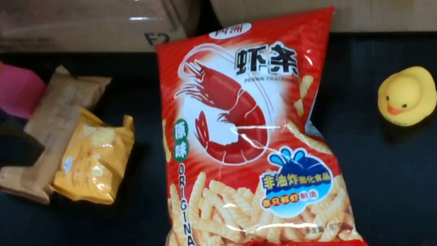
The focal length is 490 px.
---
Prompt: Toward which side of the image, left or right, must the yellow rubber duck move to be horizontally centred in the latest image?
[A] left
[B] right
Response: A

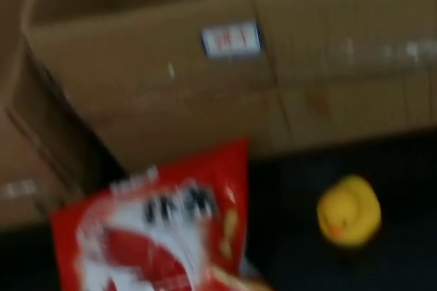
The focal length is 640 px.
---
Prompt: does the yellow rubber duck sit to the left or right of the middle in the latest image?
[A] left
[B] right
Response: B

